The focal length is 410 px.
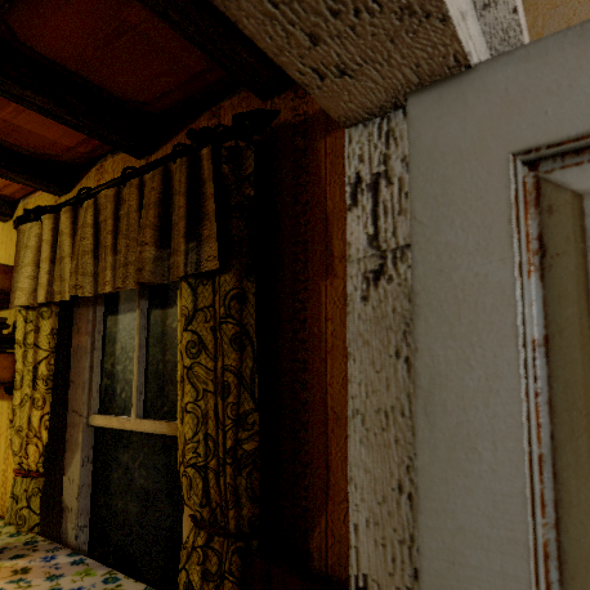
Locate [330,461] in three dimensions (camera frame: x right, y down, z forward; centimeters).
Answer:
(12, 56, 133)

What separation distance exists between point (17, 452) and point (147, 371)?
985 millimetres

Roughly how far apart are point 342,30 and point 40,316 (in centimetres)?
235

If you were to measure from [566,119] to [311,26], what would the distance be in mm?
332

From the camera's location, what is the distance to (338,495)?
4.24ft

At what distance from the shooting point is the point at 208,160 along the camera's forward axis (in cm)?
159

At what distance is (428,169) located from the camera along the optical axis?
0.60 meters

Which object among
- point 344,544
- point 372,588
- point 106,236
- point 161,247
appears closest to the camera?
point 372,588

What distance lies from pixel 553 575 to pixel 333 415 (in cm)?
93

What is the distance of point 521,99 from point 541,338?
310 mm

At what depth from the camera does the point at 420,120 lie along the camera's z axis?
2.03 feet

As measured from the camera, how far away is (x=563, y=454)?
450mm

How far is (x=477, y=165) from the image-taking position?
1.82ft

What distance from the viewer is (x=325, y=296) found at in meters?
1.44

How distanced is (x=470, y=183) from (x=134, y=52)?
1.64 metres

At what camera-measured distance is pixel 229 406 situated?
1.40 metres

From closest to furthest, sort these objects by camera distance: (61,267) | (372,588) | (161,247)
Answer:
(372,588) < (161,247) < (61,267)

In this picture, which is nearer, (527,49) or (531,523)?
(531,523)

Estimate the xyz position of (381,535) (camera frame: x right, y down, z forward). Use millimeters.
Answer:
(132, 363, 584)

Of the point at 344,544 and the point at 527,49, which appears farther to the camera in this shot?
the point at 344,544

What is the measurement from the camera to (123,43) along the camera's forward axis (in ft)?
5.54

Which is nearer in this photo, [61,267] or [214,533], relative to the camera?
[214,533]

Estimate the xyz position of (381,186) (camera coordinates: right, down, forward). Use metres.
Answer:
(0.14, -0.18, 0.68)
